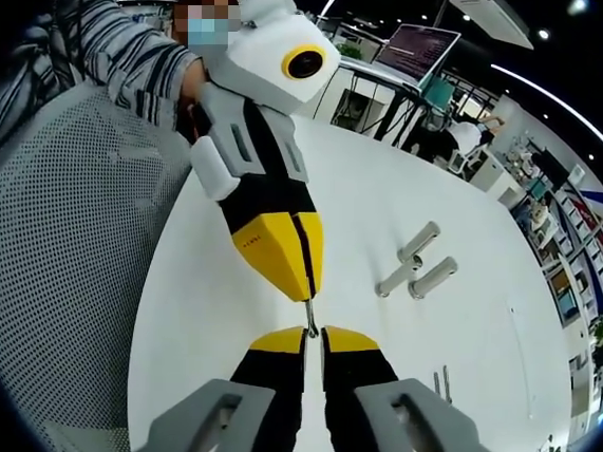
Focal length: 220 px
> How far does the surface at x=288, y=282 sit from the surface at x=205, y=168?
6.8 centimeters.
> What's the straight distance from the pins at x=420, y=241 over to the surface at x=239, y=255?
20.6 centimeters.
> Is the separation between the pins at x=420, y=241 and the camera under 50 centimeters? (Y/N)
Y.
